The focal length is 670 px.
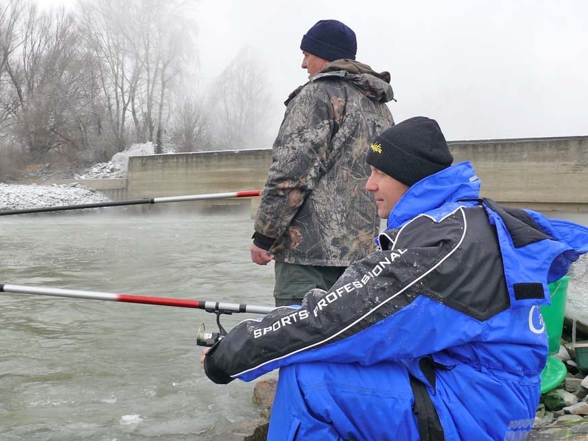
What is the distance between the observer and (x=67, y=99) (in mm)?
39713

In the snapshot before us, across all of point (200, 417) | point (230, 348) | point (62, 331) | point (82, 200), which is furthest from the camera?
point (82, 200)

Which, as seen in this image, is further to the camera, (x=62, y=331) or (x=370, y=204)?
(x=62, y=331)

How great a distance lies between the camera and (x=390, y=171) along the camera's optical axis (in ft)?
6.75

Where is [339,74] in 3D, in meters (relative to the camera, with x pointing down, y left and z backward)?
(-0.66, -0.21, -3.03)

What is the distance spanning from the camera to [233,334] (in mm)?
1915

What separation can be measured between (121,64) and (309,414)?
43986mm

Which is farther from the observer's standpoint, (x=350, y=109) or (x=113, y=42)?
(x=113, y=42)

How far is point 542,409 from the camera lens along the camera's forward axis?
10.8 feet

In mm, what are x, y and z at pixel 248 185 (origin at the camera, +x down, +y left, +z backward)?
(-1381, 1802, -26354)

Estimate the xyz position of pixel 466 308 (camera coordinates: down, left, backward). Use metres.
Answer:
(0.23, -0.45, -1.74)

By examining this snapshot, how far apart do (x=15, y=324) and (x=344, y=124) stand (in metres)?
4.13

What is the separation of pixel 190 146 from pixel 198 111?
2.79 m

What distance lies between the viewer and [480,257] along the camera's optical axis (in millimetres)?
1779

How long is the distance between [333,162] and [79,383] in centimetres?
235

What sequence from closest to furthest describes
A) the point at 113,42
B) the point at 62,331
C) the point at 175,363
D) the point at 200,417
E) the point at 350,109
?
1. the point at 350,109
2. the point at 200,417
3. the point at 175,363
4. the point at 62,331
5. the point at 113,42

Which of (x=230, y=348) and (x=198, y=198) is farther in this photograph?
(x=198, y=198)

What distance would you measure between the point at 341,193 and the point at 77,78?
4036 cm

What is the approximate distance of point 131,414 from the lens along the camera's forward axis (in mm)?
3745

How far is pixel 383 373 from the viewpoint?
180 centimetres

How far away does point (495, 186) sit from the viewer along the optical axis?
21.7 m

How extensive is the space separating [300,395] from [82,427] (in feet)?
7.19

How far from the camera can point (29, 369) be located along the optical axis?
14.9 ft
